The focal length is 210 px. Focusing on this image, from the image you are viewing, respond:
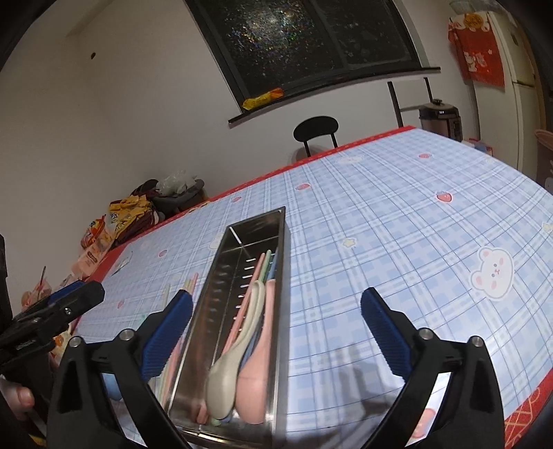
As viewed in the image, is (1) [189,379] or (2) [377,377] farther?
(1) [189,379]

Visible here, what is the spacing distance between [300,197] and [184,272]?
0.833 feet

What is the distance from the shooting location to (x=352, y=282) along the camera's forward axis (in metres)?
0.201

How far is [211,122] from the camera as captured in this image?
1.139 m

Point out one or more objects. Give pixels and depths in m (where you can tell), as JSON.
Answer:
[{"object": "red cloth", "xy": [479, 52]}, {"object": "steel utensil tray", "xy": [221, 276], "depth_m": 0.255}, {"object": "beige spoon", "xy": [232, 359], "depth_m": 0.156}, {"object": "pink spoon", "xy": [259, 373], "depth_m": 0.140}, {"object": "rice cooker", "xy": [439, 117], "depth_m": 0.768}, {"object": "black chair", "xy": [316, 130], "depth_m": 1.005}]

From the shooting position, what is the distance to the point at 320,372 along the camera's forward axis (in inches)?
5.51

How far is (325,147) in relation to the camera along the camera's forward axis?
1.202 m

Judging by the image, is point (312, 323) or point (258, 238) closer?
point (312, 323)

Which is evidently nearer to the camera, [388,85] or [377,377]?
[377,377]

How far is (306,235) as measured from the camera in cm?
29.5

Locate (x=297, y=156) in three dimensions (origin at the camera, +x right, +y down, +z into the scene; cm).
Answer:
(14.0, -45.7, 127.1)

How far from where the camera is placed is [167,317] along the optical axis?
0.264 feet

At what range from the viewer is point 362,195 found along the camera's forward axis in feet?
1.042

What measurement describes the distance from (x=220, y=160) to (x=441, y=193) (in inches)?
49.13

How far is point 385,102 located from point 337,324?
143.2cm

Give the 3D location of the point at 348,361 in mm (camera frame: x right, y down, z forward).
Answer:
(58, 104, 138)

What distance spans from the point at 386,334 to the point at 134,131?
159.8cm

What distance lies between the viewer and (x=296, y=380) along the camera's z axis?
5.57 inches
